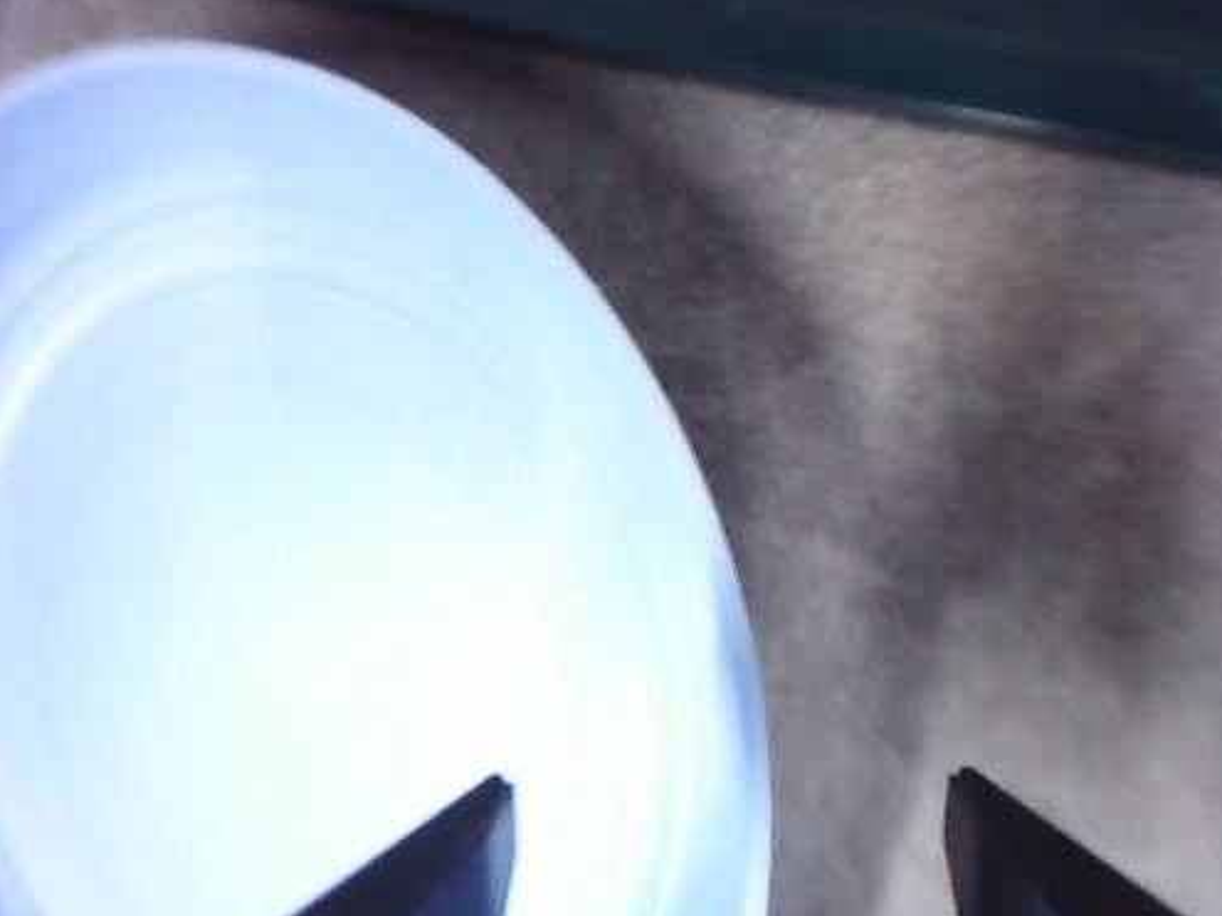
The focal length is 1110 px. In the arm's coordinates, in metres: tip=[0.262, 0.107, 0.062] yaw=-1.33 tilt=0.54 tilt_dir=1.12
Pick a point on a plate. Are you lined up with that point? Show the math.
Plate: at (319, 519)
Spot straight below the gripper: (837, 745)
Error right in the image: about -0.087 m
Error up in the image: about 0.030 m
Image right, in the arm's axes = (cos(yaw), sin(yaw)) = (cos(-1.33), sin(-1.33)) = (0.238, -0.971)
Image up, in the arm's axes = (-sin(yaw), cos(yaw)) = (0.971, 0.238)
Move = error right * image right + error up * image up = -0.087 * (0.238, -0.971) + 0.030 * (0.971, 0.238) = (0.008, 0.092) m
Goal = tip + move = (0.262, 0.107) + (0.008, 0.092) = (0.270, 0.199) m
Distance to move = sqrt(0.008^2 + 0.092^2) = 0.092 m
Lined up (within 0.02 m)? 0.092 >= 0.02, so no
